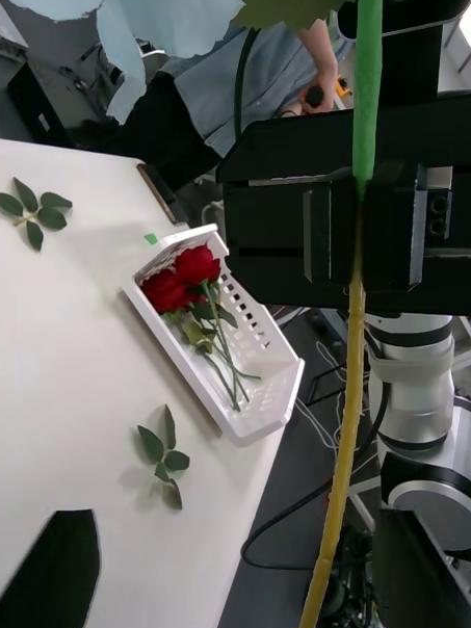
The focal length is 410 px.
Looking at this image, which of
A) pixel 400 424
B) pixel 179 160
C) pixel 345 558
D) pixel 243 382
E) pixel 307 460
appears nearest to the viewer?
pixel 400 424

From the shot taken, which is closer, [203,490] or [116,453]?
[116,453]

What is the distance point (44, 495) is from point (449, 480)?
38.4cm

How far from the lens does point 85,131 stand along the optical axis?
2.08m

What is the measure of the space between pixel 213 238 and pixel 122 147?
786mm

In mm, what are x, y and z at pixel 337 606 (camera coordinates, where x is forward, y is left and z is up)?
(1830, -467, -1346)

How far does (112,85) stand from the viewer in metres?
1.88

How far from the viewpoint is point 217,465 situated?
0.67 m

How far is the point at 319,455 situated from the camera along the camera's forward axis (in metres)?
2.90

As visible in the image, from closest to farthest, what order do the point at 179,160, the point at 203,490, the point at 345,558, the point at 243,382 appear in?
the point at 203,490 → the point at 243,382 → the point at 179,160 → the point at 345,558

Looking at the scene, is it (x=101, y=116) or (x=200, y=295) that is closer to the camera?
(x=200, y=295)

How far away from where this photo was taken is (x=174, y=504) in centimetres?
54.5

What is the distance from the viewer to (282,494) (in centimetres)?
224.4

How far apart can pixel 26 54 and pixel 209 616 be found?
276.4 cm

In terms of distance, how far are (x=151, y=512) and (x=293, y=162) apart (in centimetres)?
49.5

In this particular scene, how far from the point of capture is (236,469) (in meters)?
0.70

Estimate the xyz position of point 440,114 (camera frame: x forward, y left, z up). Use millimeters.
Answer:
(118, -59, 58)

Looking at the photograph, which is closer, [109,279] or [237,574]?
[109,279]

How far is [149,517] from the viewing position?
0.50 metres

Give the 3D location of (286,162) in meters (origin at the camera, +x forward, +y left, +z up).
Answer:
(0.137, -0.017, 0.051)

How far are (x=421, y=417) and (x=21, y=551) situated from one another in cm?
37.8

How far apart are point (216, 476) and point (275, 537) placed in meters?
1.60

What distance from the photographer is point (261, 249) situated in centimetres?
15.1
